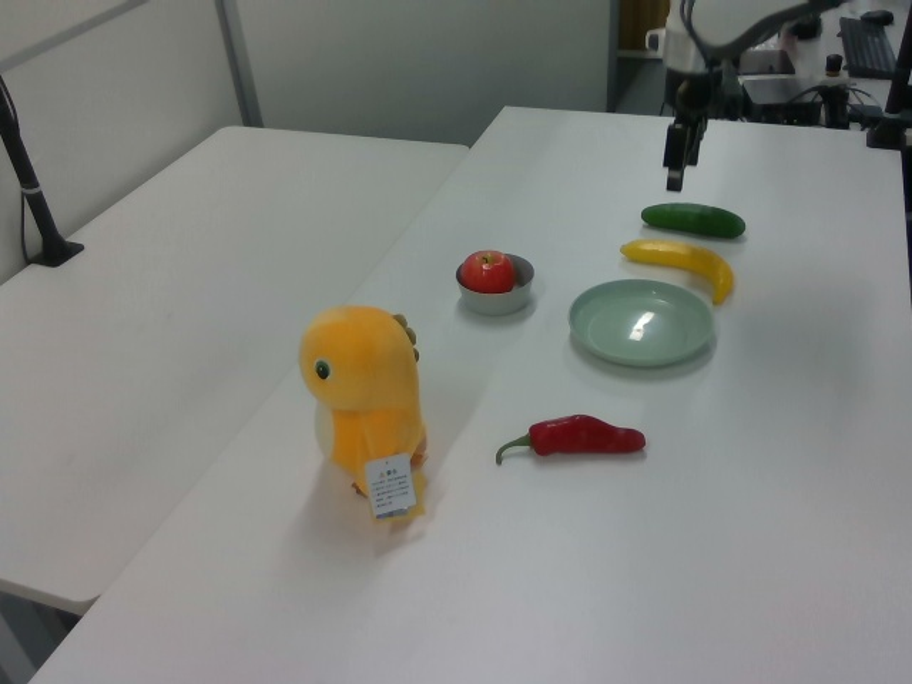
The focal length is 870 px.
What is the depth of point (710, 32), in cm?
101.0
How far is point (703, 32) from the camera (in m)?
1.016
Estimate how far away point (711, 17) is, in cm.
100.0
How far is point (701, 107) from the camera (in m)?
1.186
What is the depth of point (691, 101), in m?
1.182
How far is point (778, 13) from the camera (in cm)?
96.4
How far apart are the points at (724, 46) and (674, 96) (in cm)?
17.8
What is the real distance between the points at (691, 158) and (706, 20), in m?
0.327
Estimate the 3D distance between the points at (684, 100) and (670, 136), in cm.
5.1
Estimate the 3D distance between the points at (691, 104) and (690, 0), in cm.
18.0
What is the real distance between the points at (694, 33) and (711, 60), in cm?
12.3
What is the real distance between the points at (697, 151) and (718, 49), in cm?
29.1
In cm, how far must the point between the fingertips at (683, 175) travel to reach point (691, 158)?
4.4
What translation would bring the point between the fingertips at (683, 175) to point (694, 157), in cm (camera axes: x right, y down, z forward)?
2.3, -3.2, 2.2
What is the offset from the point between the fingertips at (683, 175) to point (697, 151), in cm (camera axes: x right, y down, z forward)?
2.5, -3.9, 1.5
